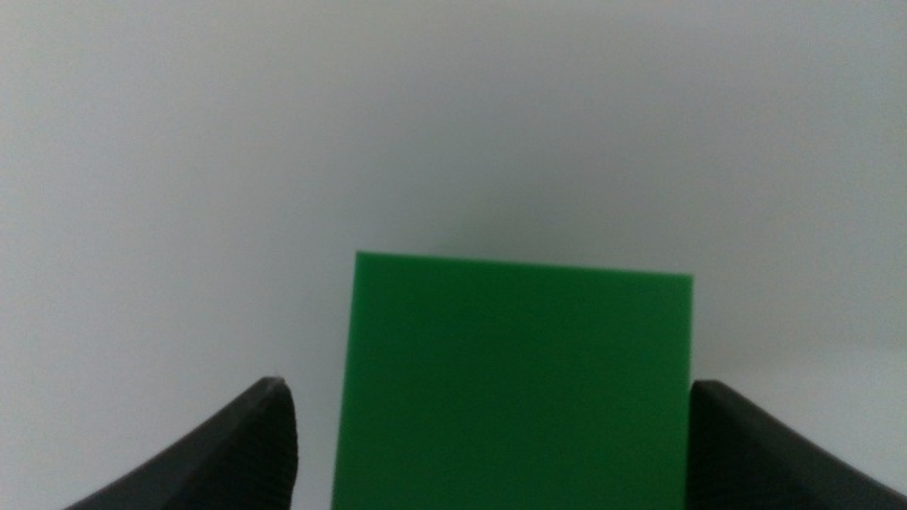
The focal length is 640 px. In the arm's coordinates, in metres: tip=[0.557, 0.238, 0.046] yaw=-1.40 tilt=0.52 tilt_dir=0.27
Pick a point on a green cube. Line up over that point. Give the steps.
Green cube: at (519, 383)
Spot straight below the gripper: (489, 424)
Offset right in the picture ≈ 0.004 m
Offset up in the picture ≈ 0.008 m
Picture right, in the arm's axes = (cos(yaw), sin(yaw)) = (cos(-1.40), sin(-1.40)) = (0.170, -0.985)
Picture up, in the arm's axes = (-sin(yaw), cos(yaw)) = (0.985, 0.170)
Move = offset right × picture right + offset up × picture up = 0.004 × (0.170, -0.985) + 0.008 × (0.985, 0.170) = (0.009, -0.003) m
Target = tip + move = (0.557, 0.238) + (0.009, -0.003) = (0.566, 0.235) m
Length of the move = √(0.009² + (-0.003)²) = 0.009 m
Lined up already (within 0.02 m)? 0.009 < 0.02, so yes
